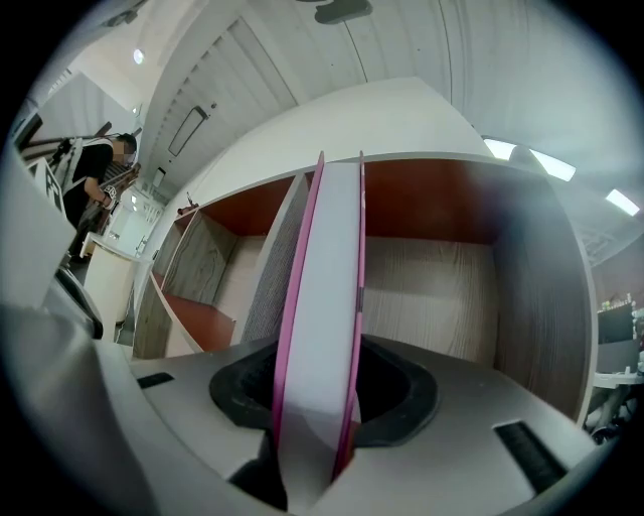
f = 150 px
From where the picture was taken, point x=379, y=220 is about 0.196 meters away.
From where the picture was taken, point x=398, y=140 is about 0.320 meters away.
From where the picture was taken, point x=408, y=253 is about 0.204 meters away.
